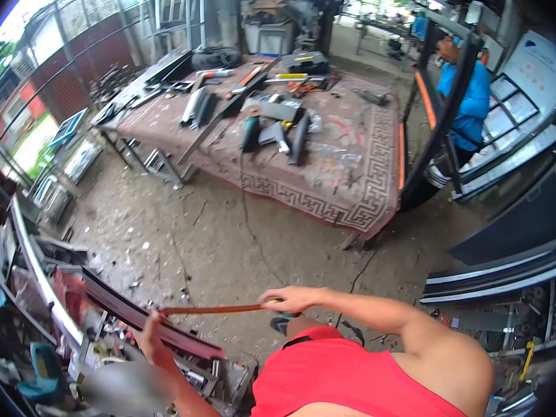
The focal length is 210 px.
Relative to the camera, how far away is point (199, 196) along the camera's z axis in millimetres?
1687

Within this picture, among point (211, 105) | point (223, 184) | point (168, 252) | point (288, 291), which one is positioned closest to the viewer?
point (288, 291)

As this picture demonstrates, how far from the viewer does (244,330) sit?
4.138 feet

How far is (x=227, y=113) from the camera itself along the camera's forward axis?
1083 millimetres

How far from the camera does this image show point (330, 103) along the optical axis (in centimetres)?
114.1

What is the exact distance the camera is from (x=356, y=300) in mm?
399

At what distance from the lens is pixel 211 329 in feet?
4.06

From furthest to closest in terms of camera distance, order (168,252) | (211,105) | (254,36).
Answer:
(254,36) > (168,252) > (211,105)

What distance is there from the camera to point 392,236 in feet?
4.95

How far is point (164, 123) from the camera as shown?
42.84 inches

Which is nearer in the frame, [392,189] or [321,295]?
[321,295]

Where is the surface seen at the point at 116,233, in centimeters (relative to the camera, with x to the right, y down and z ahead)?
(-147.1, 22.6, 152.3)

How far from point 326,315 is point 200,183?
1468 millimetres

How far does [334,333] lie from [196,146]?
994mm

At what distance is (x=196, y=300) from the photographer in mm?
1295

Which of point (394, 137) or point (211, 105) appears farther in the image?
point (211, 105)

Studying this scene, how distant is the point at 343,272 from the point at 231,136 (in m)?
1.14

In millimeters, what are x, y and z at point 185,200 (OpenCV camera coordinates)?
(-777, -71, 1665)

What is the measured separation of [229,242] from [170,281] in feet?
1.80

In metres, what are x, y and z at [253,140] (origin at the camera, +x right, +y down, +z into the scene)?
(-0.114, -0.316, 0.953)

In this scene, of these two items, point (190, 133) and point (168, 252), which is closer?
point (190, 133)

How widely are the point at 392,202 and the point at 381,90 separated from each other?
3.220 ft

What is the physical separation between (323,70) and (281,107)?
61.2 centimetres
